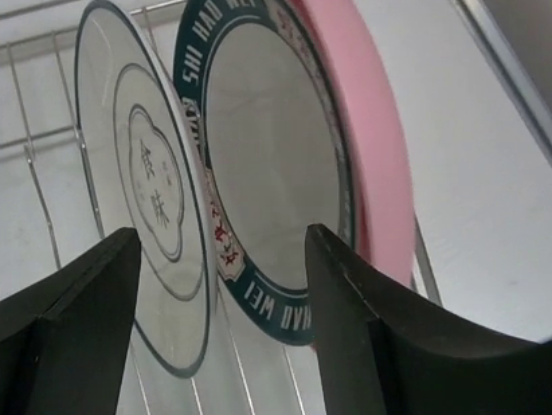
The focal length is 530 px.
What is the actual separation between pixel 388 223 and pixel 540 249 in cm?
25.5

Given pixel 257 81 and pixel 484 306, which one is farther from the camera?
pixel 484 306

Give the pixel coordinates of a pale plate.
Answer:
(136, 177)

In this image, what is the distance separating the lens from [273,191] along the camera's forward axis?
270 millimetres

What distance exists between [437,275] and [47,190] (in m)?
0.266

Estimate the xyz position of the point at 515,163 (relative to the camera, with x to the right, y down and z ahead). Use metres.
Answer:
(0.163, -0.031, 0.373)

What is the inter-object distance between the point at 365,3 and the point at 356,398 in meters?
0.329

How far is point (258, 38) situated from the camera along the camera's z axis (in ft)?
0.770

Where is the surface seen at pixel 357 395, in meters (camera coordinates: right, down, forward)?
(0.012, 0.028, 0.084)

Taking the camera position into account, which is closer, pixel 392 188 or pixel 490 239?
pixel 392 188

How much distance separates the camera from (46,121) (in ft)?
1.116

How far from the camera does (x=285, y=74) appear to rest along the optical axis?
0.743 ft

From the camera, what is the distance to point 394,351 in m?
0.067

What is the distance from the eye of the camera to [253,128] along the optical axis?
0.270m

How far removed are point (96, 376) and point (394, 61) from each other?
0.316 meters

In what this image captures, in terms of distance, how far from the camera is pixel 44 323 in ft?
0.265

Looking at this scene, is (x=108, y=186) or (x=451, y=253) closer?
(x=108, y=186)

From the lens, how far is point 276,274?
279 millimetres

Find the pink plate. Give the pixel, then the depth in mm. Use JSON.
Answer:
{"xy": [353, 44], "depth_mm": 159}
